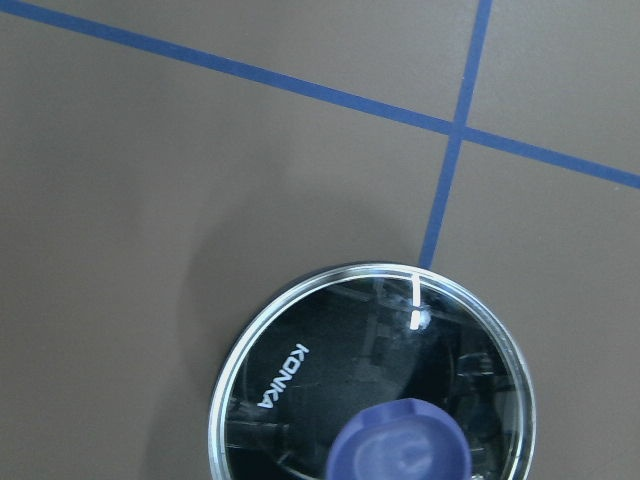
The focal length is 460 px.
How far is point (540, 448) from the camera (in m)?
0.350
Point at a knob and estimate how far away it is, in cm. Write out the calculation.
Pixel: (400, 444)
Endpoints: (336, 439), (466, 439)
Size in the image = 466 − 336 = 130 px
True size ≈ 5.7 cm
Distance = focal length × true size / size in the image = 460 × 5.7 / 130 = 20.2 cm
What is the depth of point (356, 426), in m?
0.196
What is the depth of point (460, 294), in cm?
25.7
